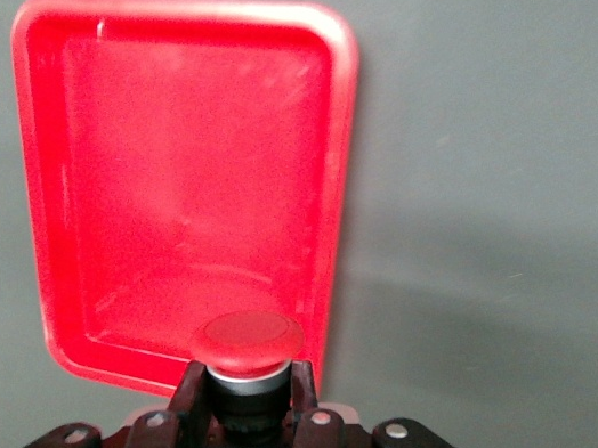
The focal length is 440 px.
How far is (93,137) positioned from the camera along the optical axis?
1.224ft

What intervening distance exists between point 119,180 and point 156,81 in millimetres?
92

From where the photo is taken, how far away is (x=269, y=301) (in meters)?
0.383

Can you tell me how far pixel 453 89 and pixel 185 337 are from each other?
1.018ft

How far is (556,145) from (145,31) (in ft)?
1.016

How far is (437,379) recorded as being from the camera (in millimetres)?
376

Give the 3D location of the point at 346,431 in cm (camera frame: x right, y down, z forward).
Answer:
(1.3, 5.6, 11.8)

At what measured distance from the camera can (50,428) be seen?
1.579 ft

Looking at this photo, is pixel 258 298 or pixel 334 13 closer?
pixel 334 13

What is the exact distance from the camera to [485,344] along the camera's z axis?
36.0cm

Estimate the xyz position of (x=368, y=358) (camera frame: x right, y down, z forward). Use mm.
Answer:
(59, 117, 382)

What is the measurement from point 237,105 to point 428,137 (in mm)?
144

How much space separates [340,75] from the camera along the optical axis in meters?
0.300

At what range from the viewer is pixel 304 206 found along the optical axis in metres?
0.354

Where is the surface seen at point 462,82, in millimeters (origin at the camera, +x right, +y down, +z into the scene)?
(112, -97, 311)

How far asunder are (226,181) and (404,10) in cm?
17.9

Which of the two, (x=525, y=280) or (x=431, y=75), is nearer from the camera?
(x=431, y=75)

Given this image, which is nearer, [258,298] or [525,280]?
[525,280]

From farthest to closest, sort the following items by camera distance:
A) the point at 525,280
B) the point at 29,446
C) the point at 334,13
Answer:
the point at 525,280
the point at 334,13
the point at 29,446

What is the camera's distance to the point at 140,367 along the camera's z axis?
0.413m

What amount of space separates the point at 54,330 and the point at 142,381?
10.0 centimetres

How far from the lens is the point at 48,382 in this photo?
0.462 metres

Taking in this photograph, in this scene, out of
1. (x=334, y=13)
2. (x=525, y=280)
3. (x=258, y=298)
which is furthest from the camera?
(x=258, y=298)
